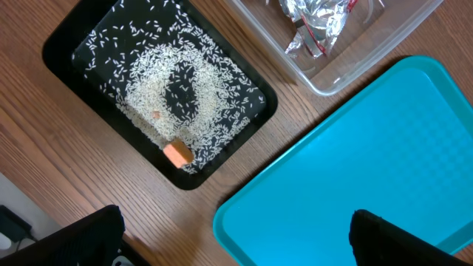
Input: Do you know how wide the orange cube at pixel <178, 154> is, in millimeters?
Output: 38
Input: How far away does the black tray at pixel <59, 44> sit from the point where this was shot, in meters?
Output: 0.311
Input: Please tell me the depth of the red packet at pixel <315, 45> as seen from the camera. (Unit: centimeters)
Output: 32.0
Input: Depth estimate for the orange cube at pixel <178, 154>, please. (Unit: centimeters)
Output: 32.3
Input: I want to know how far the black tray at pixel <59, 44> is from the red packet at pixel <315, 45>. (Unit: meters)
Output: 0.338
